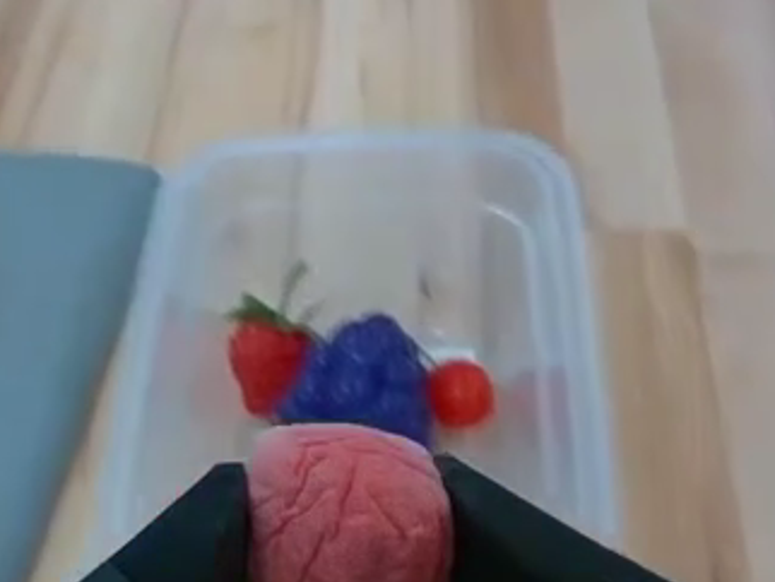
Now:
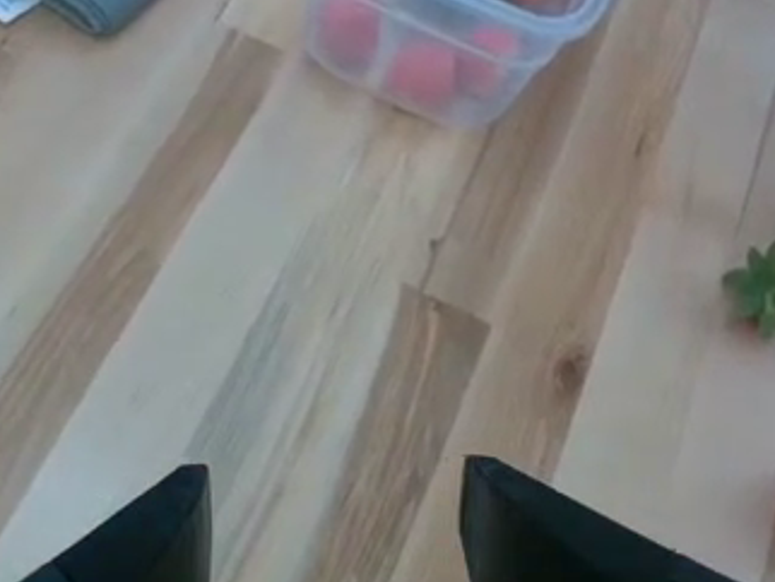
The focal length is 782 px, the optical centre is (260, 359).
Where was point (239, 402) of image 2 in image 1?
out of view
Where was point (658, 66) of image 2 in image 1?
[681, 436]
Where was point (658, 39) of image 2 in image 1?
[662, 391]
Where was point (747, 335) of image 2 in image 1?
out of view
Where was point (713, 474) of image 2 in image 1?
out of view
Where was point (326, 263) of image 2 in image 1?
out of view
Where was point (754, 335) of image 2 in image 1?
out of view
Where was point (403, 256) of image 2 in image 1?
out of view
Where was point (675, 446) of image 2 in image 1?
out of view
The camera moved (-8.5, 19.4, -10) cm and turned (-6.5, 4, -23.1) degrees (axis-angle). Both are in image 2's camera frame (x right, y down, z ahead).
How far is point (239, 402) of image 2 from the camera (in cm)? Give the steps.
Match in image 1: out of view, so can't triangulate
Estimated depth ≈ 29.8 cm
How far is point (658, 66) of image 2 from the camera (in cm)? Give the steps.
Match in image 1: (681, 436)
Lens distortion: small
Corrected for the turn = (681, 436) rotated by (6.5, -4, 23.1) degrees = (565, 489)
Parallax in y = 489 - 66 = 423 px
Pixels from centre = 489 - 359 = 130 px
Depth = (focal length * move down - pixels from centre * move ahead) / parallax = (782 * 19.4 - 130 * (-10)) / 423 = (15170.8 - (-1300)) / 423 = 16470.8 / 423 = 38.9 cm
